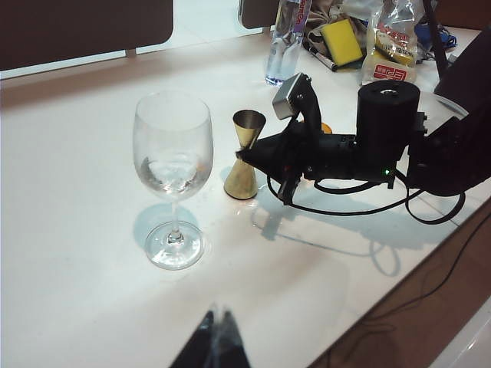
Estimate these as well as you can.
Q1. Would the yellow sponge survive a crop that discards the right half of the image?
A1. No.

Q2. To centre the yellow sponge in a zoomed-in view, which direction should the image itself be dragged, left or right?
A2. Left.

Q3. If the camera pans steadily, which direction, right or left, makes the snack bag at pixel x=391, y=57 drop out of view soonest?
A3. Left.

